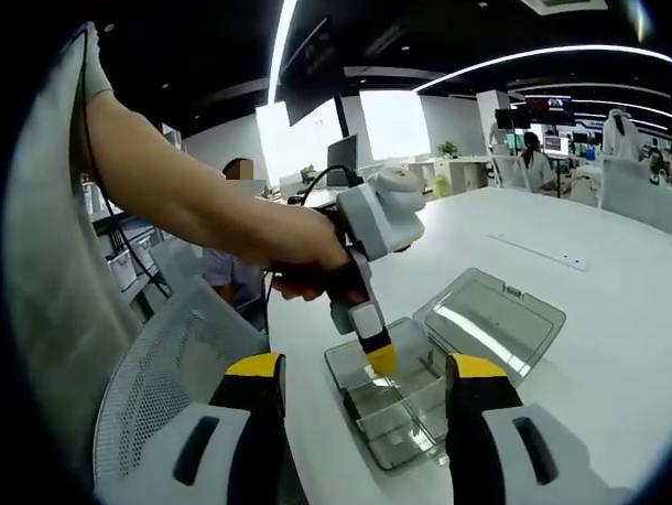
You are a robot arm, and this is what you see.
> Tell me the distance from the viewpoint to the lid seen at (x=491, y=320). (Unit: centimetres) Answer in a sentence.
The depth of the lid seen at (x=491, y=320) is 22 cm.
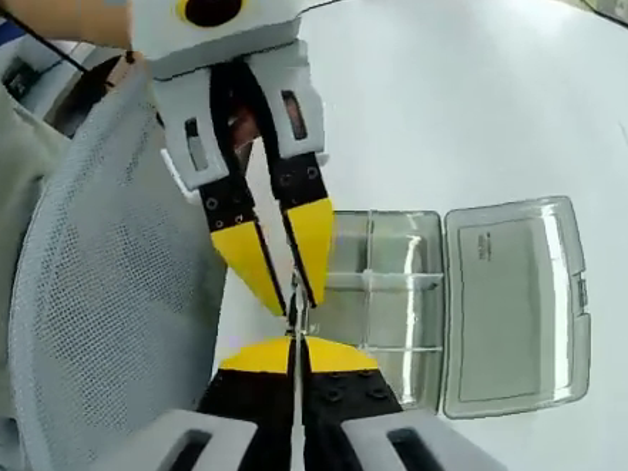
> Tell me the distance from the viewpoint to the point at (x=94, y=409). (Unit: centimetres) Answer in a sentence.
The depth of the point at (x=94, y=409) is 17 cm.
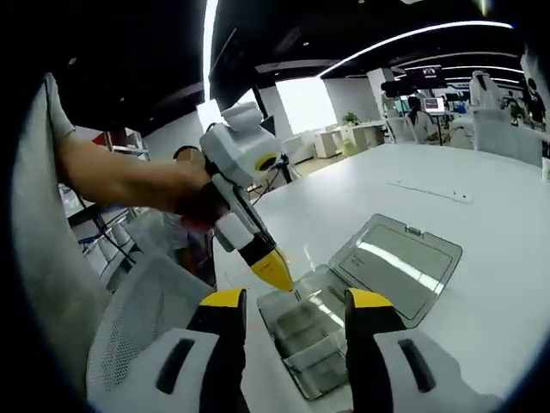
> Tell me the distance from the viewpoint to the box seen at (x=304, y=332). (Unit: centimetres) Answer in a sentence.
The depth of the box seen at (x=304, y=332) is 21 cm.
